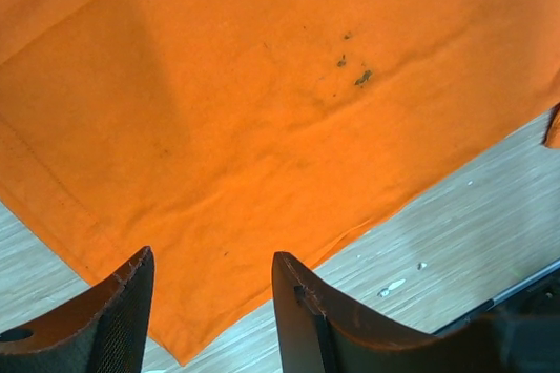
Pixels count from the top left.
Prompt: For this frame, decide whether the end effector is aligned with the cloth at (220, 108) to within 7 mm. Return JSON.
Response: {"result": false}

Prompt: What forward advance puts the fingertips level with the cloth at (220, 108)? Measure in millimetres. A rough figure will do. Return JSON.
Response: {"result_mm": 109}

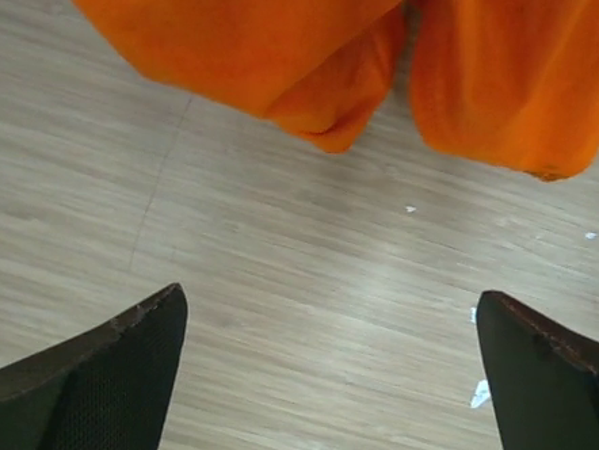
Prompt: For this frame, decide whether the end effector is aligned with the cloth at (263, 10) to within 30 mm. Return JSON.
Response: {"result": false}

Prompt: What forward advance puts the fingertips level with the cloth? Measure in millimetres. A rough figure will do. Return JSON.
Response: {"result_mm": 60}

